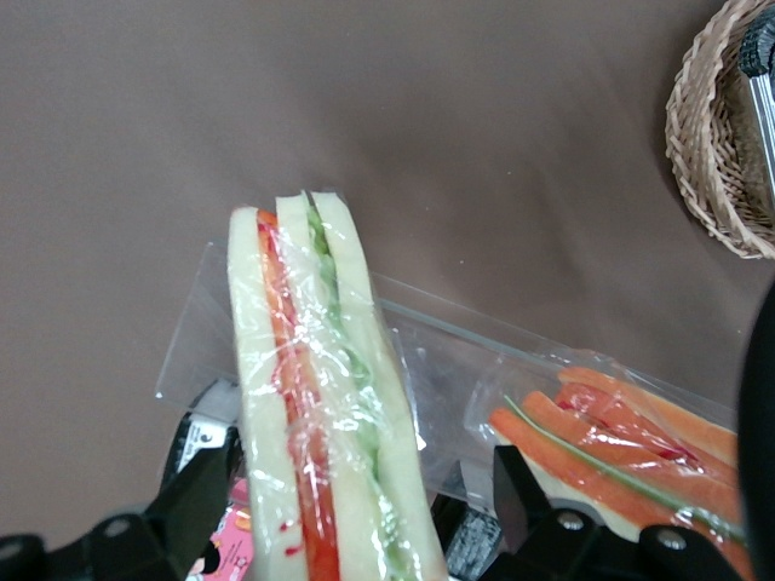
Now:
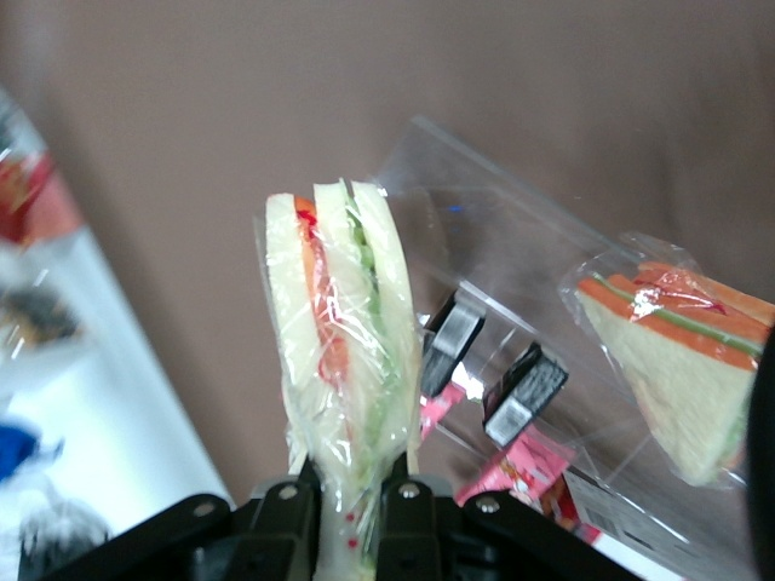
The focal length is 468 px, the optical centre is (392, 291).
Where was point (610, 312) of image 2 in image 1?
[544, 472]
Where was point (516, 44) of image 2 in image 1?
[346, 97]
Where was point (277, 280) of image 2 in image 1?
moved
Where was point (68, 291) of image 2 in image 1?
out of view
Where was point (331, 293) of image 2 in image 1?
moved
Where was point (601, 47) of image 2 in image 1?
[445, 86]
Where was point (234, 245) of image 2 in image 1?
[41, 412]
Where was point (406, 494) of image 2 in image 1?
on the gripper
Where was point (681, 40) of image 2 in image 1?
[529, 67]
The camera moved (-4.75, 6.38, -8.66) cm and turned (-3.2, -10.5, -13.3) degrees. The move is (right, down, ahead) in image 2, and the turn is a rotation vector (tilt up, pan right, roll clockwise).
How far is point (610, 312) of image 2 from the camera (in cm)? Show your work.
Match in image 1: (544, 472)
Lens distortion: small
With the camera's turn undone = (544, 472) rotated by (3.2, 10.5, 13.3) degrees = (594, 496)
Parallax in y = 496 − 312 = 184 px
Pixels from centre = 496 − 291 = 205 px
Depth = (focal length × move down − pixels from centre × move ahead) / parallax = (468 × 6.38 − 205 × (-8.66)) / 184 = (2985.84 − (-1775.3)) / 184 = 4761.14 / 184 = 25.9 cm
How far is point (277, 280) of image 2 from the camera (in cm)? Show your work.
Match in image 1: it moved, so can't triangulate
Estimated depth ≈ 13.9 cm
